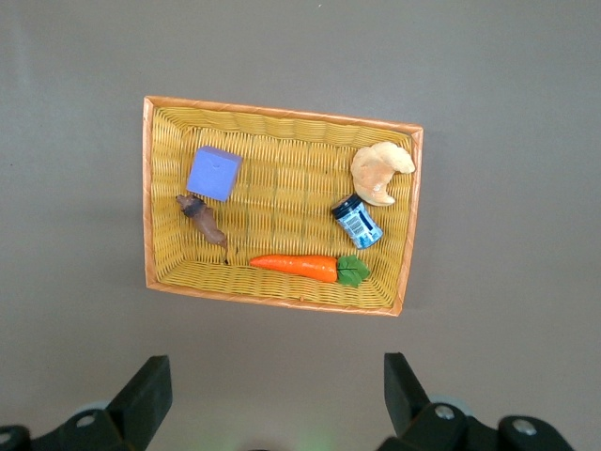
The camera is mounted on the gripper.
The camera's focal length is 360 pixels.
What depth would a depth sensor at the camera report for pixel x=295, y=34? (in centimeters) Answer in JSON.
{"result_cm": 53.2}

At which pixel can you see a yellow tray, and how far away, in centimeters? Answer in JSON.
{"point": [282, 112], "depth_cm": 49.5}

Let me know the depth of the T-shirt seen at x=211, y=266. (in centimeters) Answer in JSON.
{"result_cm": null}

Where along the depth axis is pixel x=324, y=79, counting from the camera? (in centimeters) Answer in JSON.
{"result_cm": 54.2}

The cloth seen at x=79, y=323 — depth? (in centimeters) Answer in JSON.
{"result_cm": null}

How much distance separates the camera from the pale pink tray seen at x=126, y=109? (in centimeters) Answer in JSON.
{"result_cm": null}

